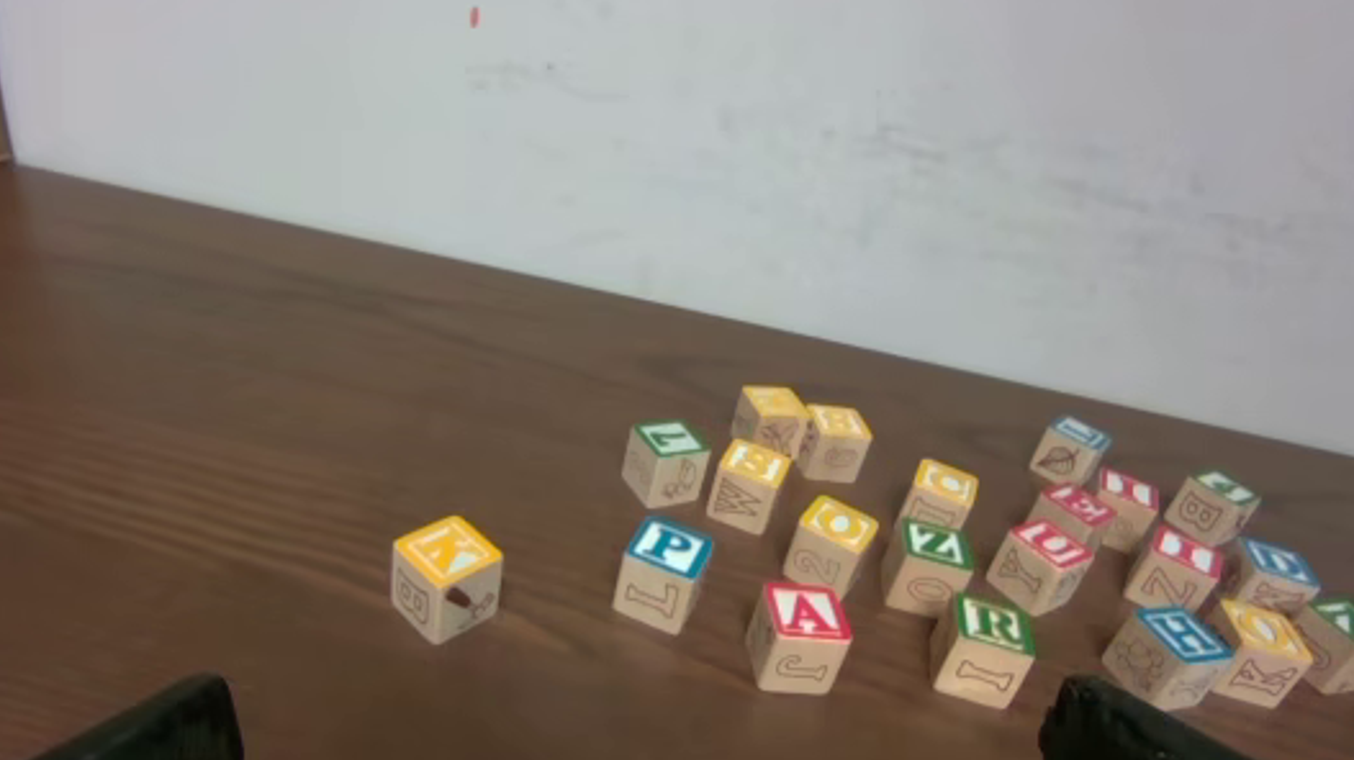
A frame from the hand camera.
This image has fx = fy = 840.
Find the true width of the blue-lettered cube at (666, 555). 1.2 inches, roughly.
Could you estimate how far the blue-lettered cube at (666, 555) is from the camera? Approximately 13.0 inches.
